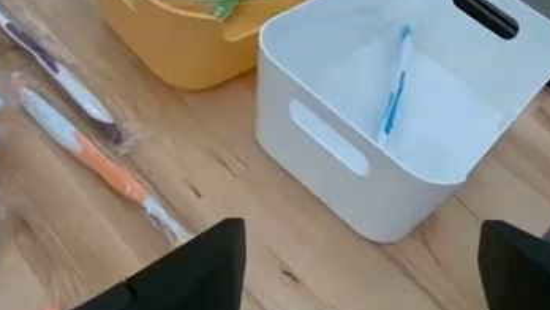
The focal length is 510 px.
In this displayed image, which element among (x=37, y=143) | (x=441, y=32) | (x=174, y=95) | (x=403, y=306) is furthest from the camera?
(x=441, y=32)

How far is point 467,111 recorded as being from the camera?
1.261 feet

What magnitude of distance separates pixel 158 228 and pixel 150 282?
222mm

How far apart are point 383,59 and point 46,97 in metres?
0.240

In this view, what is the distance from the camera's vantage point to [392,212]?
0.903ft

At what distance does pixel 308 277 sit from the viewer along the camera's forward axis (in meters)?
0.290

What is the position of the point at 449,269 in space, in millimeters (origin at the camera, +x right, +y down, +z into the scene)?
(108, 70, 309)

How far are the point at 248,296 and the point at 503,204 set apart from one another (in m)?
0.190

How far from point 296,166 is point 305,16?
3.62 inches

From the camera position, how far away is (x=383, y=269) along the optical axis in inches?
11.86

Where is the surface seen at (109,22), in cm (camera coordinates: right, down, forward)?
(-11.4, -9.2, 36.7)

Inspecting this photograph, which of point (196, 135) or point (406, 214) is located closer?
point (406, 214)

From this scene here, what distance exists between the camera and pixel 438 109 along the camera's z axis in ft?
1.245

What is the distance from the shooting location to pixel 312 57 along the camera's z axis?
1.152ft

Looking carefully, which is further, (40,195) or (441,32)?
(441,32)

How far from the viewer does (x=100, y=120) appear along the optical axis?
322mm

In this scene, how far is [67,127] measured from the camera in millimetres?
311

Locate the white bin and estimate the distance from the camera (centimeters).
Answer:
(331, 143), 27.5 centimeters
